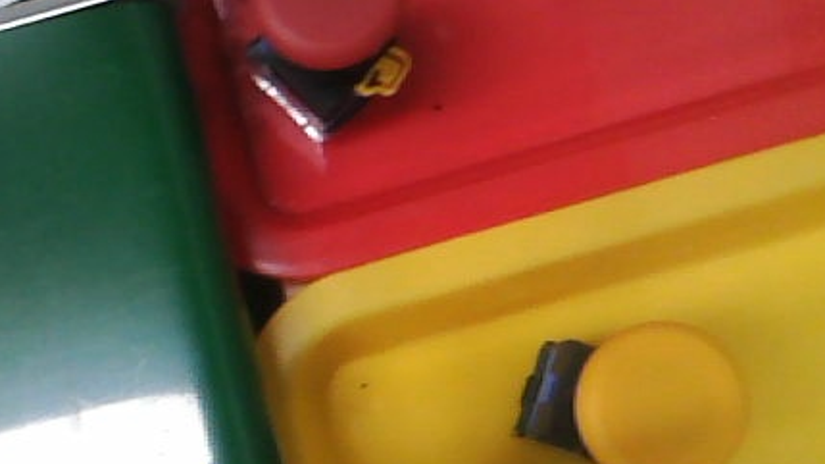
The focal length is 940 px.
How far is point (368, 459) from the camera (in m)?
0.29
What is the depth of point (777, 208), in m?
0.27
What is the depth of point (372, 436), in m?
0.29
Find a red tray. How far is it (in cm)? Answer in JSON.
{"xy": [683, 37], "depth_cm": 29.9}
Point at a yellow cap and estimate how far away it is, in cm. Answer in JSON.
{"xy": [662, 412], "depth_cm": 21.4}
